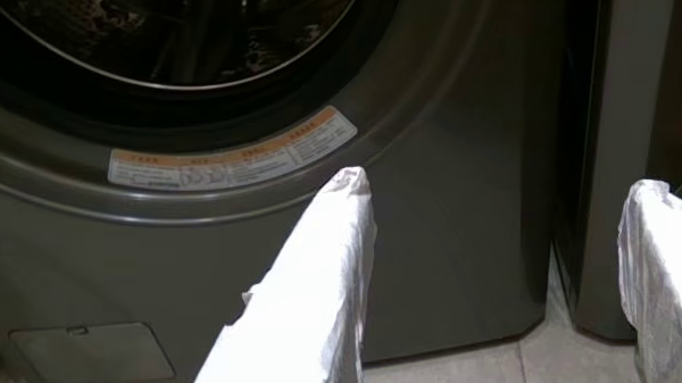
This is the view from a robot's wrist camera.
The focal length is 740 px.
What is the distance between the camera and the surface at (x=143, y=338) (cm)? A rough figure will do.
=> 85 cm
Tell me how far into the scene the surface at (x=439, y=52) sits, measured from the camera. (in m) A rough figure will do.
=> 0.61 m
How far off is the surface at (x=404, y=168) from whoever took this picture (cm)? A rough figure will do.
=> 68 cm
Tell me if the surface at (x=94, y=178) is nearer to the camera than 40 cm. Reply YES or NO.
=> NO
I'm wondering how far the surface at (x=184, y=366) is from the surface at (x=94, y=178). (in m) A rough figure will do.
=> 0.29 m
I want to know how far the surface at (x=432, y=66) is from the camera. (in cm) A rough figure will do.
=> 62 cm
